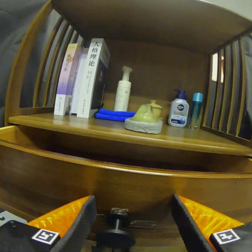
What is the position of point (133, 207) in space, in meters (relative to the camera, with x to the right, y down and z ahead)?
(0.006, 0.091, 0.135)

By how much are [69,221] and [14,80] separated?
1.030ft

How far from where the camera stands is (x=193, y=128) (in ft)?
1.619

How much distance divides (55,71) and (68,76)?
0.227 ft

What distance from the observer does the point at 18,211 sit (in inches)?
5.67

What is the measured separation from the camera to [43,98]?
0.395 meters

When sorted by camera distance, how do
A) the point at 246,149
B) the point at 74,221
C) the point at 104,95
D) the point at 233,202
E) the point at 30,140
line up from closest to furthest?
the point at 74,221
the point at 233,202
the point at 246,149
the point at 30,140
the point at 104,95

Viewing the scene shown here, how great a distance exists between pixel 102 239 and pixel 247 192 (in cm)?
17.3

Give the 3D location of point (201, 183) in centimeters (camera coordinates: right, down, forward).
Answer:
(7.3, 6.4, 13.0)

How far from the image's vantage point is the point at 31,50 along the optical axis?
0.264 m

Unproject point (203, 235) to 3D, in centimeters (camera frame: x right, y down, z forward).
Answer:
(4.5, 7.4, 6.2)

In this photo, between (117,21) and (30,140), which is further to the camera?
(117,21)

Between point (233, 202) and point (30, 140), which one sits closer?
point (233, 202)

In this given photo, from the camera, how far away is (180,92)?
0.484 m

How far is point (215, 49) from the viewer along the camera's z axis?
46.5 cm

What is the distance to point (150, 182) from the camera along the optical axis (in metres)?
0.132

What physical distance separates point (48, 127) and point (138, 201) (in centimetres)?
20.6

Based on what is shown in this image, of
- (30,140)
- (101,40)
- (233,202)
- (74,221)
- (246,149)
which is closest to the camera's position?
(74,221)

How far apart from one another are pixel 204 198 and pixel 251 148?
225mm

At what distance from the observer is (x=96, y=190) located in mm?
135

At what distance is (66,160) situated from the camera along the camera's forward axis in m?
0.135

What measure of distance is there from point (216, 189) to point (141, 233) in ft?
0.329

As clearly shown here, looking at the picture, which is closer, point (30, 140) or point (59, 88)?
point (30, 140)
